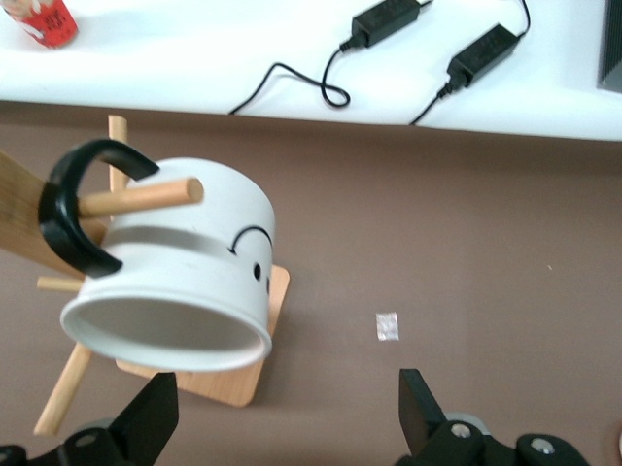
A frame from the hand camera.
Q1. Could you check if the spot at [13, 232] is closer to the camera than 10 inches? Write 1 for yes and 0 for no.
A1. 1

Q2. Roughly how much farther back than the spot at [15, 332] is the spot at [554, 166], in inches? Leave out the unit.
A2. 2.9

Q3. How far into the scene is the spot at [160, 108], counting from the camera, in inches? Leave out the unit.
A3. 21.9

Q4. What's the range from the camera to the spot at [25, 443], in inches? Leave out the unit.
A4. 15.6

Q5. How far is the spot at [471, 160] from where the picture was taken, in inches? Leave out the unit.
A5. 20.2

Q6. what is distance of the spot at [446, 227] to the camera
(in inches) Leave out the unit.
A6. 18.9

